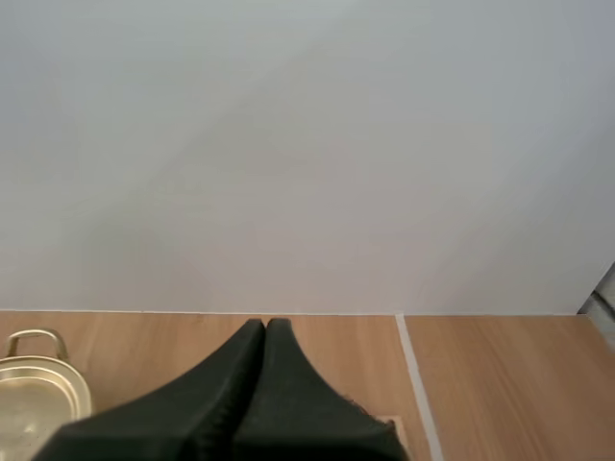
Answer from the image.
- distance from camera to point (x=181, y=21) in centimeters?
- Approx. 28.9 centimeters
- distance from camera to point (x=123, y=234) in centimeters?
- Approx. 42.2 centimeters
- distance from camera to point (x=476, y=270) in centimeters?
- Approx. 46.9 centimeters
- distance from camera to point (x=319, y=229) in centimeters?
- Approx. 42.3 centimeters
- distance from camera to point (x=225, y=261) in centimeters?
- Approx. 45.1 centimeters
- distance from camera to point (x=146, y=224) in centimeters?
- Approx. 41.3 centimeters
